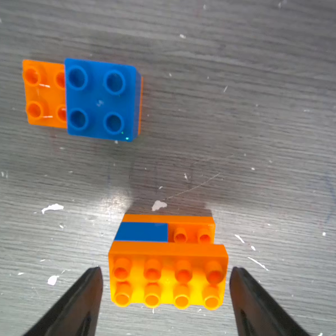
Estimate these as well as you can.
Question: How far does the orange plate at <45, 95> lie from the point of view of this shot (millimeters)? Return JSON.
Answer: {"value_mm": 105}

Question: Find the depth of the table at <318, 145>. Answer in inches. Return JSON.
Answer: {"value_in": 4.5}

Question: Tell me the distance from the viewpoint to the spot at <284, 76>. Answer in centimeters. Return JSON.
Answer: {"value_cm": 10.6}

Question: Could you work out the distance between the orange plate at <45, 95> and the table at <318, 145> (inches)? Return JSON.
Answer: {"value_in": 6.4}

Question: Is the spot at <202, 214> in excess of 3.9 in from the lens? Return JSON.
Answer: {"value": true}

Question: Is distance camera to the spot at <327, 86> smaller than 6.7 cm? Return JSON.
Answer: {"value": false}

